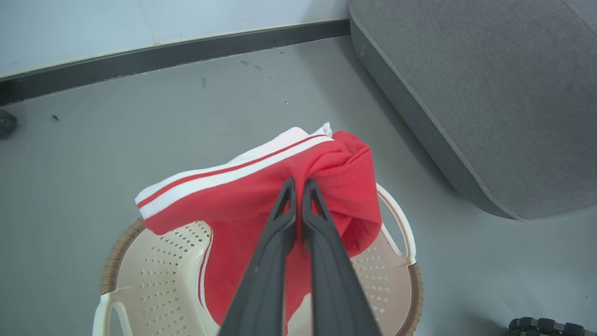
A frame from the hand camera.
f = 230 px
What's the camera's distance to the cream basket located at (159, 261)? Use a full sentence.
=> The distance from the camera to the cream basket located at (159, 261) is 25.4 centimetres.
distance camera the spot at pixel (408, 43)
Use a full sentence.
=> Relative to the camera, the spot at pixel (408, 43) sits at a depth of 39.1 centimetres.
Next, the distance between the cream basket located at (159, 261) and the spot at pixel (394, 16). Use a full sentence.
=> The distance separating the cream basket located at (159, 261) and the spot at pixel (394, 16) is roughly 53.0 centimetres.
